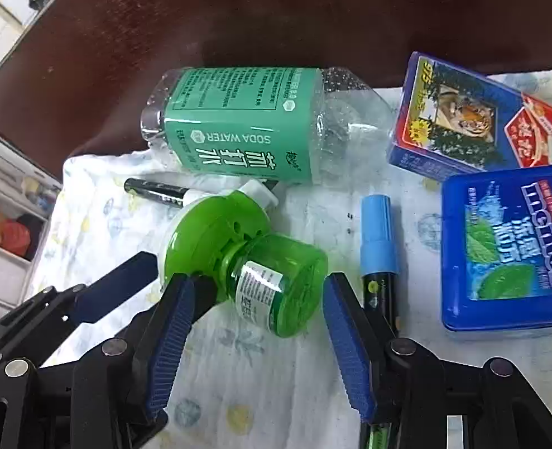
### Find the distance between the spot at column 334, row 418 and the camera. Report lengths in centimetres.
Estimated at 13.8 cm.

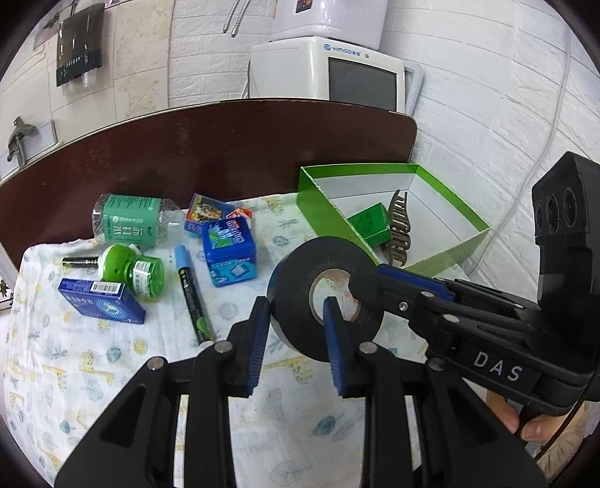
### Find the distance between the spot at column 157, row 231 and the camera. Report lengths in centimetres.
Estimated at 23.9 cm.

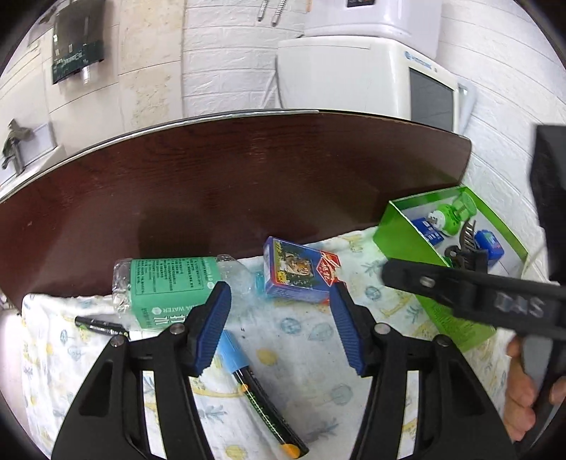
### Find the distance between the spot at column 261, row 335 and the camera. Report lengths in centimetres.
Estimated at 18.4 cm.

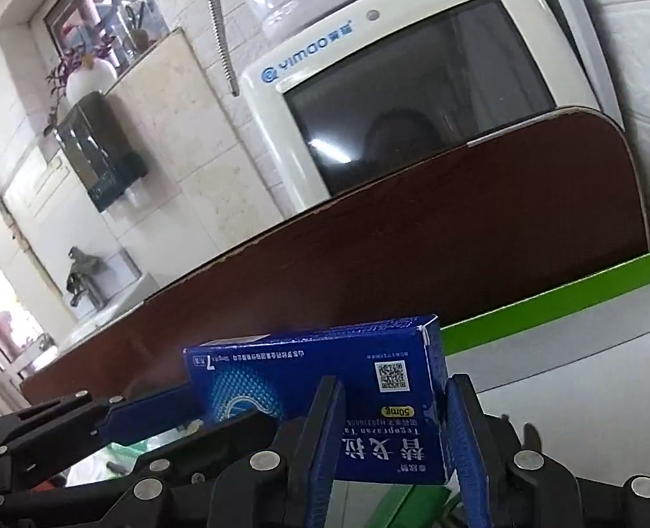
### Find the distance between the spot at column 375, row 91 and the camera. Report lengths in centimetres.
Estimated at 23.3 cm.

